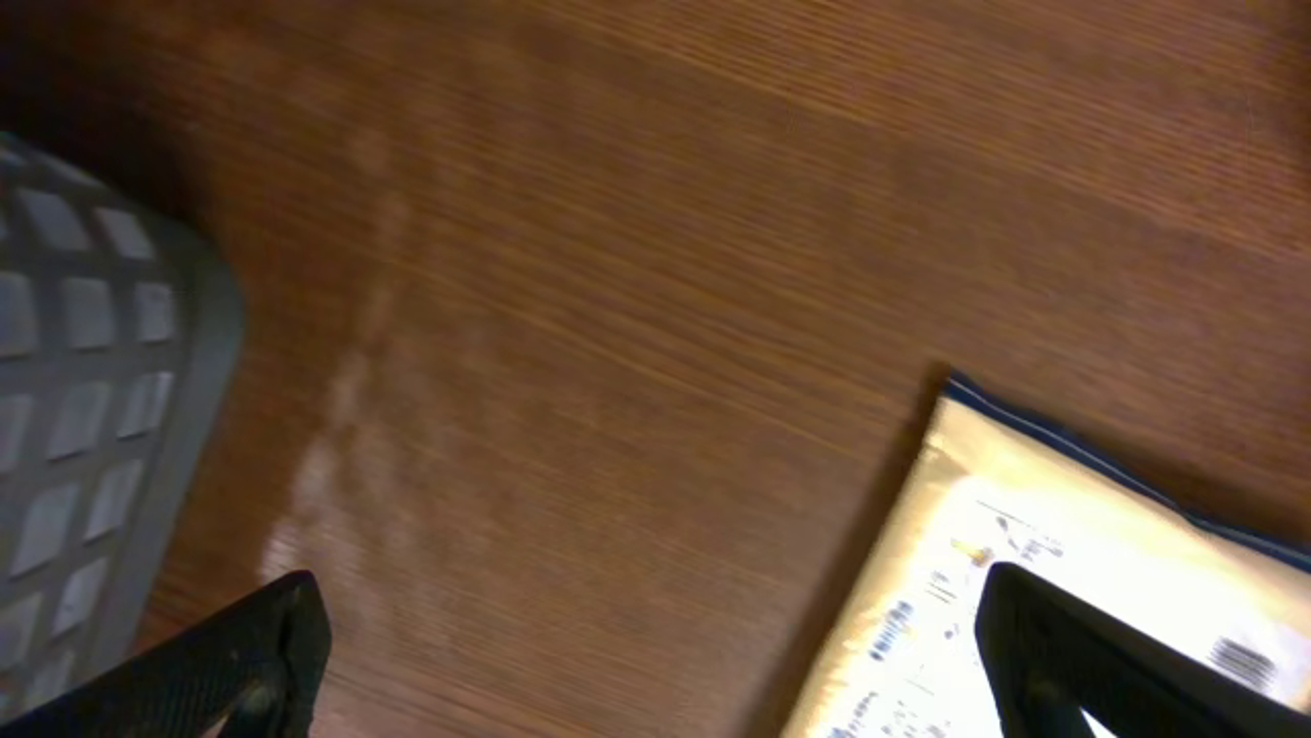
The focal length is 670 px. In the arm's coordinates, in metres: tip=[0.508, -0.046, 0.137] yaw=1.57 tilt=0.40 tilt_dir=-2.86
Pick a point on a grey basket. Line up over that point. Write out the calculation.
Grey basket: pixel (119, 300)
Spot straight below the gripper: (699, 437)
Gap right in the image ≈ -0.163 m
Gap up in the image ≈ 0.045 m
Image right, in the arm's axes = (cos(yaw), sin(yaw)) = (cos(1.57), sin(1.57)) = (0.001, 1.000)
Image up, in the arm's axes = (-sin(yaw), cos(yaw)) = (-1.000, 0.001)
Move = gap right × image right + gap up × image up = -0.163 × (0.001, 1.000) + 0.045 × (-1.000, 0.001) = (-0.045, -0.163) m
New position = tip + move = (0.508, -0.046) + (-0.045, -0.163) = (0.463, -0.209) m
Length of the move = √((-0.045)² + (-0.163)²) = 0.169 m
Lined up before the move (within 0.02 m)? 0.169 ≥ 0.02, so no
